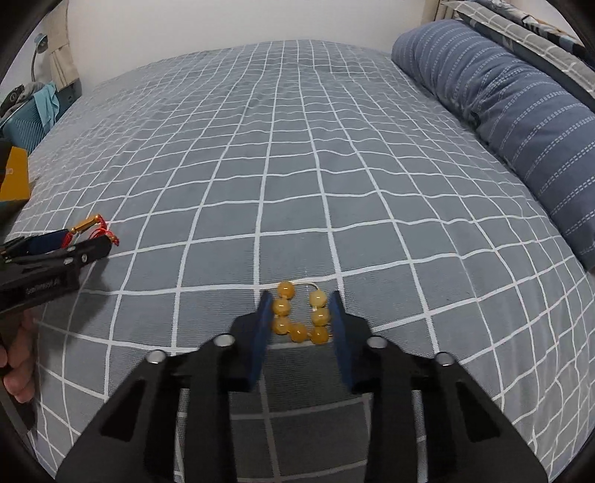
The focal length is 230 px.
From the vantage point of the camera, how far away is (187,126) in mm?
282

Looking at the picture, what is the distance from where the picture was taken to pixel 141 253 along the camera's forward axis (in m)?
0.14

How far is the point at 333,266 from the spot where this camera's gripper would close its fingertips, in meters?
0.03

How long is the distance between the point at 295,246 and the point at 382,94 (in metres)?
0.46

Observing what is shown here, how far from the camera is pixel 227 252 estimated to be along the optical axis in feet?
0.46

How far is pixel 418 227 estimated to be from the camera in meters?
0.16

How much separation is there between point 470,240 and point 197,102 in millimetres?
479

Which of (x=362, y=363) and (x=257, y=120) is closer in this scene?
(x=362, y=363)

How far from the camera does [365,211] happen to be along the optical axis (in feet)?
0.56

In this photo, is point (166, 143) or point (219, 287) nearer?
point (219, 287)

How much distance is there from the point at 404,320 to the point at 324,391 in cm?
5.9

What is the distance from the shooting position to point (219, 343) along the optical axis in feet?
0.23

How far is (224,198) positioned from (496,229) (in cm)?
25.0

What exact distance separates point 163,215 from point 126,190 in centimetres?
8.4

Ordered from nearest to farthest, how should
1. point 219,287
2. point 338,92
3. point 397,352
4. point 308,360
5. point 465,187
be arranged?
point 397,352
point 308,360
point 219,287
point 465,187
point 338,92

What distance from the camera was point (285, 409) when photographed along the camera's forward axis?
0.09m

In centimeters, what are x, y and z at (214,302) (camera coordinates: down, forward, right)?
(3.4, 12.0, -5.0)

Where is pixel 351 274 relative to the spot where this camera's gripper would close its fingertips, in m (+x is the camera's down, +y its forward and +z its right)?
(-0.017, 0.005, 0.028)

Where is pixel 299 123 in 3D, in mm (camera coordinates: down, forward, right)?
(-162, 284, -5)

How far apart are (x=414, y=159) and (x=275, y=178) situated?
0.17 m

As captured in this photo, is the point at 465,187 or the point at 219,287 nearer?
the point at 219,287

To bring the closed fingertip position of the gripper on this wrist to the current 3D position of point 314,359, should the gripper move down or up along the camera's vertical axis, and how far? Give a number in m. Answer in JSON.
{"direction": "down", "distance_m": 0.023}

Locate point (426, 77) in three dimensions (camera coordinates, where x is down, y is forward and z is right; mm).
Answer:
(-463, 447, 344)

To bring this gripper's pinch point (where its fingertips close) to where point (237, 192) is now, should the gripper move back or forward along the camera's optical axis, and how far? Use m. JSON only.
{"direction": "forward", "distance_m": 0.051}

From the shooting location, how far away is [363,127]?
0.937ft

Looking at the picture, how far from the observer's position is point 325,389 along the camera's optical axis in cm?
9.5

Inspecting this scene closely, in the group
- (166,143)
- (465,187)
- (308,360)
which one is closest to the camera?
(308,360)
